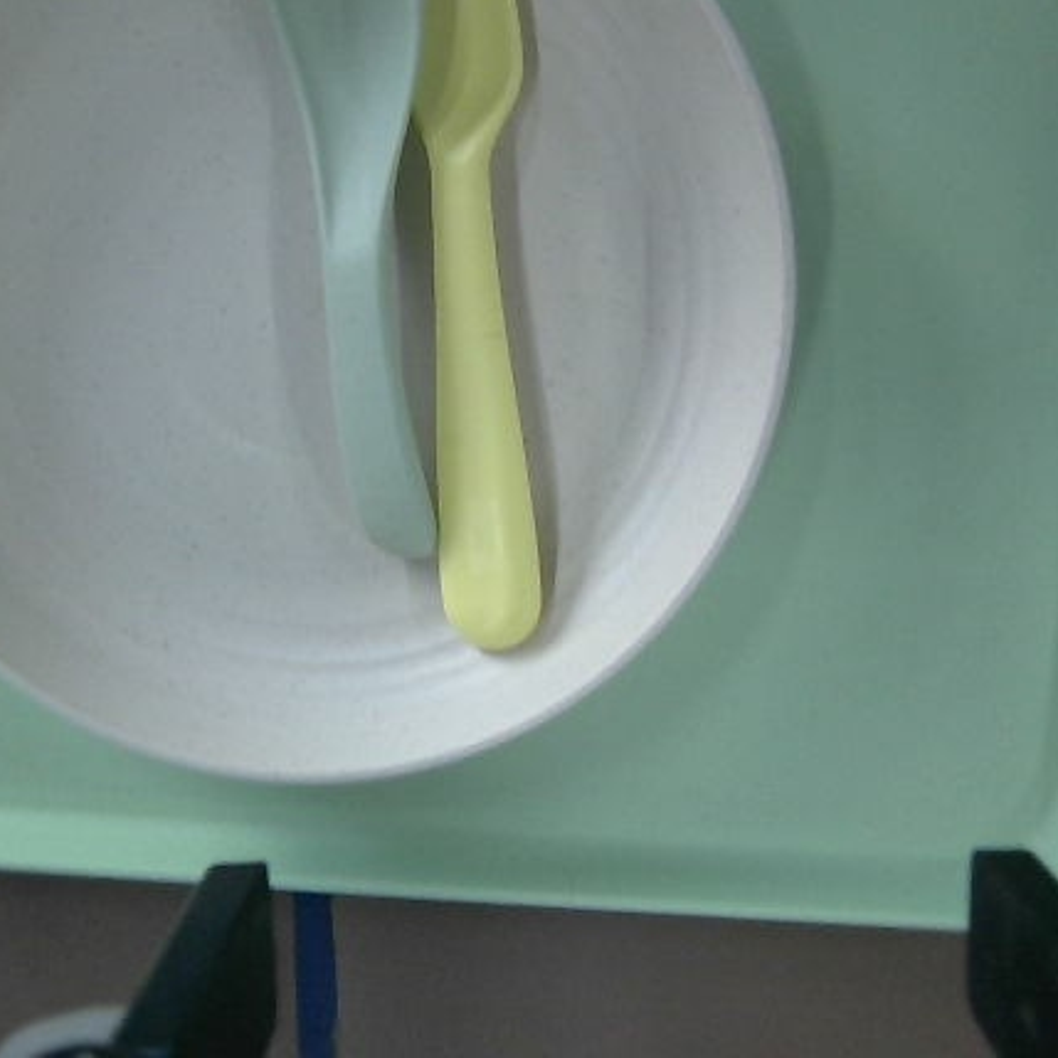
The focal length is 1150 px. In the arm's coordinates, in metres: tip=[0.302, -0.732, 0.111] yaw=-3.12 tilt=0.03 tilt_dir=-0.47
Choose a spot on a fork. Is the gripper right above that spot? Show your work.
Fork: pixel (469, 60)
Spot straight below the gripper: (595, 679)
Gap right in the picture ~ -0.024 m
Gap up in the picture ~ 0.135 m
Picture right, in the arm's axes = (cos(yaw), sin(yaw)) = (cos(-3.12), sin(-3.12)) = (-1.000, -0.022)
Picture up, in the arm's axes = (-sin(yaw), cos(yaw)) = (0.022, -1.000)
Move = gap right * picture right + gap up * picture up = -0.024 * (-1.000, -0.022) + 0.135 * (0.022, -1.000) = (0.027, -0.134) m
Target = tip + move = (0.302, -0.732) + (0.027, -0.134) = (0.329, -0.866) m
Distance to move = sqrt(0.027**2 + (-0.134)**2) = 0.137 m
Lined up (within 0.02 m)? 0.137 >= 0.02, so no
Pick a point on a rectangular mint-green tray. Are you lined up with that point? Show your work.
Rectangular mint-green tray: pixel (898, 681)
Spot straight below the gripper: (595, 679)
Gap right in the picture ~ 0.069 m
Gap up in the picture ~ -0.001 m
Picture right, in the arm's axes = (cos(yaw), sin(yaw)) = (cos(-3.12), sin(-3.12)) = (-1.000, -0.022)
Picture up, in the arm's axes = (-sin(yaw), cos(yaw)) = (0.022, -1.000)
Move = gap right * picture right + gap up * picture up = 0.069 * (-1.000, -0.022) + (-0.001) * (0.022, -1.000) = (-0.069, -0.001) m
Target = tip + move = (0.302, -0.732) + (-0.069, -0.001) = (0.233, -0.733) m
Distance to move = sqrt((-0.069)**2 + (-0.001)**2) = 0.069 m
Lined up (within 0.02 m)? 0.069 >= 0.02, so no
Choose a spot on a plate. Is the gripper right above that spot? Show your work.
Plate: pixel (60, 279)
Spot straight below the gripper: (595, 679)
Gap right in the picture ~ -0.115 m
Gap up in the picture ~ 0.093 m
Picture right, in the arm's axes = (cos(yaw), sin(yaw)) = (cos(-3.12), sin(-3.12)) = (-1.000, -0.022)
Picture up, in the arm's axes = (-sin(yaw), cos(yaw)) = (0.022, -1.000)
Move = gap right * picture right + gap up * picture up = -0.115 * (-1.000, -0.022) + 0.093 * (0.022, -1.000) = (0.117, -0.090) m
Target = tip + move = (0.302, -0.732) + (0.117, -0.090) = (0.419, -0.822) m
Distance to move = sqrt(0.117**2 + (-0.090)**2) = 0.148 m
Lined up (within 0.02 m)? 0.148 >= 0.02, so no
